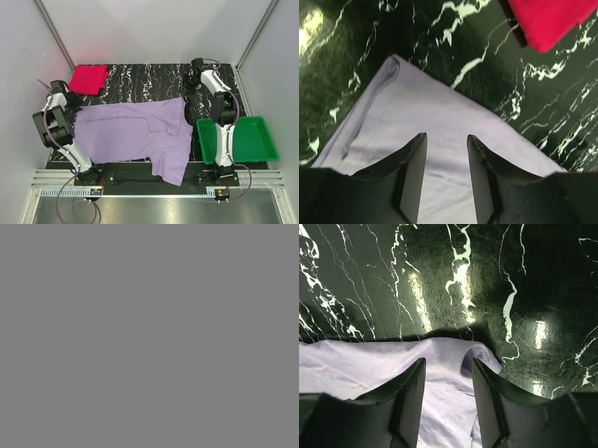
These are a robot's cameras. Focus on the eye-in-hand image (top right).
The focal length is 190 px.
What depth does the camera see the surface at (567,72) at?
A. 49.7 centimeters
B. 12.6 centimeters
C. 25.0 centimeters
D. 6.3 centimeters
C
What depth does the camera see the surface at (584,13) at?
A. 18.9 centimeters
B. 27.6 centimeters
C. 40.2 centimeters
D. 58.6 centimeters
A
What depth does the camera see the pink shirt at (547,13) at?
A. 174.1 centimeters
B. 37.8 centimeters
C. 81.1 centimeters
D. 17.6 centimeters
D
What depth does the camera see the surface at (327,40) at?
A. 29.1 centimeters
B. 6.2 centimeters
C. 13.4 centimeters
C
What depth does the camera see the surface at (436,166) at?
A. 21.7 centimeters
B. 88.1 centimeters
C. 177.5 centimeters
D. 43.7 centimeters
A
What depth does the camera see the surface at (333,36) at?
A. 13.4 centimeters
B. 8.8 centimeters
A
